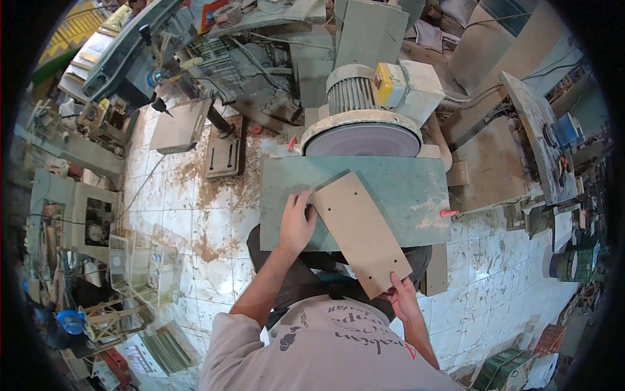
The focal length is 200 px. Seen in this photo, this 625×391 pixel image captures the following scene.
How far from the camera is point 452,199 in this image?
1009 mm

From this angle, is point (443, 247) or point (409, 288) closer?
point (409, 288)

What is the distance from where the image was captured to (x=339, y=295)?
0.519m

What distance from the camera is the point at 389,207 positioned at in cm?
47.7

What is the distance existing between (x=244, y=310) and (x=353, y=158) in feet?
1.442

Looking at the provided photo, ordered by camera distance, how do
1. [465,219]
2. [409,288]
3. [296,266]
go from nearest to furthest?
[409,288] → [296,266] → [465,219]

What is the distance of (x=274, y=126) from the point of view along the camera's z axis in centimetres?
114.8

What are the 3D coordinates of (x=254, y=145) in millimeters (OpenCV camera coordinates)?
(-372, -344, 1195)

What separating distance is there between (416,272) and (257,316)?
0.488 metres

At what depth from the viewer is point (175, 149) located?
26.84 inches

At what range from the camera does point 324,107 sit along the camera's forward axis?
0.559m

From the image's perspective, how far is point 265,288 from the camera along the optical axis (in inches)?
14.34

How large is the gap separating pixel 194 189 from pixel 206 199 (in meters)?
0.132

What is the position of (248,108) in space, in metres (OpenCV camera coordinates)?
(-0.435, -0.611, 1.197)

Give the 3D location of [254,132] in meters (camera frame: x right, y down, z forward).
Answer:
(-0.383, -0.435, 1.208)

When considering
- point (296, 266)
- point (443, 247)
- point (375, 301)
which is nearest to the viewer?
point (375, 301)

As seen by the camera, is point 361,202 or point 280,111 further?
point 280,111

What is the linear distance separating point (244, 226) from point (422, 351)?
1.045 meters

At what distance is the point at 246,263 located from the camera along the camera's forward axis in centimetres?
105.8

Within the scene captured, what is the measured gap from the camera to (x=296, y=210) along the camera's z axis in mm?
419

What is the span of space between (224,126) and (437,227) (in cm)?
118.2

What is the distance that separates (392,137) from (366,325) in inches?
15.41

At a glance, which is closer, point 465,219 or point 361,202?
point 361,202
